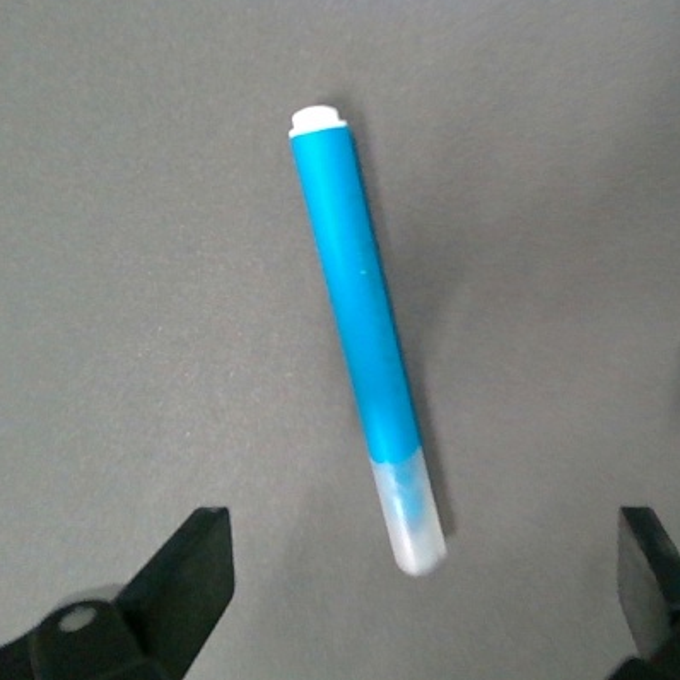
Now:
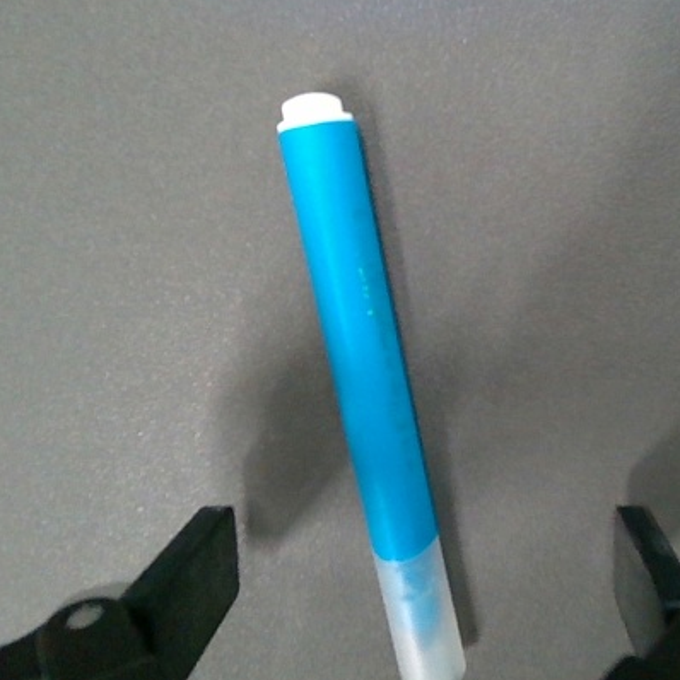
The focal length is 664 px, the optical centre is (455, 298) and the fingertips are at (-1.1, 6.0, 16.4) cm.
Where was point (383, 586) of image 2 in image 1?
[378, 483]
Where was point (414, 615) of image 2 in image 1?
[403, 505]
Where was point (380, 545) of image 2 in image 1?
[375, 449]
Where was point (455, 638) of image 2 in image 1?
[436, 527]
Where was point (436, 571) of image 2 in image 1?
[420, 473]
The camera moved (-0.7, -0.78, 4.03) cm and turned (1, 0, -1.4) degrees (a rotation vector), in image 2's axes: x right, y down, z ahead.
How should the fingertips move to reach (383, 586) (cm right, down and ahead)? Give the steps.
In image 1: (378, 483)
Lens distortion: small
Without the rotation = (378, 483) rotated by (-1, 0, 1.4) degrees = (373, 494)
Parallax in y = 494 − 586 = -92 px
Pixels from centre = 494 − 298 = 196 px
Depth = (focal length × move down − pixels from centre × move ahead) / parallax = (664 × (-0.78) − 196 × 4.03) / (-92) = (-517.92 − 789.88) / (-92) = -1307.8 / (-92) = 14.2 cm
Right of the camera = (x − centre x) × depth / focal length = (383 − 455) × 14.2 / 664 = -1.5 cm
Down from the camera = (y − centre y) × depth / focal length = (586 − 298) × 14.2 / 664 = 6.2 cm
From the fingertips = (right, down, depth) − fingertips = (-1.5, 6.2, 14.2) − (-1.1, 6.0, 16.4) = (-0.4, 0.2, -2.2) cm
If I closed now, would that point be between the fingertips? yes
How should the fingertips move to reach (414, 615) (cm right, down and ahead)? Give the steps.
In image 1: (403, 505)
Lens distortion: small
Without the rotation = (403, 505) rotated by (-1, 0, 1.4) degrees = (397, 516)
Parallax in y = 516 − 615 = -99 px
Pixels from centre = 516 − 298 = 218 px
Depth = (focal length × move down − pixels from centre × move ahead) / parallax = (664 × (-0.78) − 218 × 4.03) / (-99) = (-517.92 − 878.54) / (-99) = -1396.46 / (-99) = 14.1 cm
Right of the camera = (x − centre x) × depth / focal length = (414 − 455) × 14.1 / 664 = -0.9 cm
Down from the camera = (y − centre y) × depth / focal length = (615 − 298) × 14.1 / 664 = 6.7 cm
From the fingertips = (right, down, depth) − fingertips = (-0.9, 6.7, 14.1) − (-1.1, 6.0, 16.4) = (0.2, 0.7, -2.3) cm
If I closed now, would that point be between the fingertips? yes
